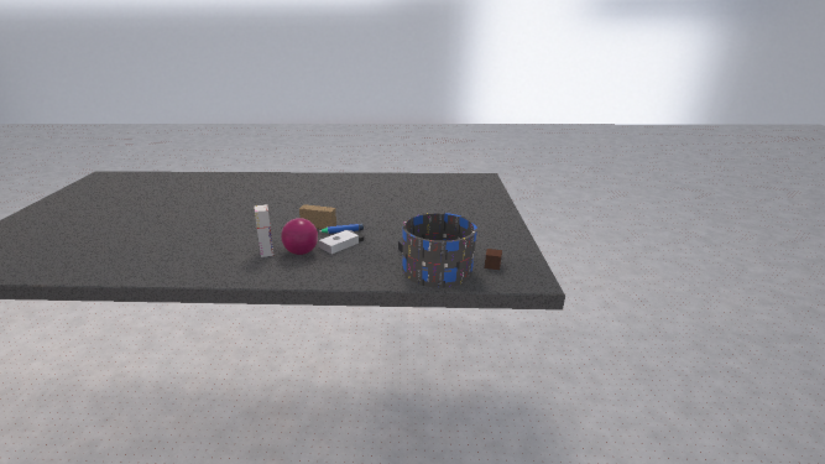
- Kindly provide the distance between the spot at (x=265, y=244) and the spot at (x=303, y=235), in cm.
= 7.8
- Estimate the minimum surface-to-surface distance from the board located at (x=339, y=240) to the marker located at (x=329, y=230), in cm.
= 2.2
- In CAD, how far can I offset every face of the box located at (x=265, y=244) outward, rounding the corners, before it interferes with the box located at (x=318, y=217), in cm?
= 11.3
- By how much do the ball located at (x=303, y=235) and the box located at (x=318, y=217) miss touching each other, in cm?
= 7.9
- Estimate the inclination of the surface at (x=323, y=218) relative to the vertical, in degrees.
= 1
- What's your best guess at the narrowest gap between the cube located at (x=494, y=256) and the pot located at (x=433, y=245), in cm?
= 2.2
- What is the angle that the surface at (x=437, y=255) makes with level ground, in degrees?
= 89
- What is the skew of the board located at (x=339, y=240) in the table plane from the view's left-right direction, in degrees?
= 47
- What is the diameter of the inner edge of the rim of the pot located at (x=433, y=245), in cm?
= 11.3
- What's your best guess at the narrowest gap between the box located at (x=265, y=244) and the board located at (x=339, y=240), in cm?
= 8.6
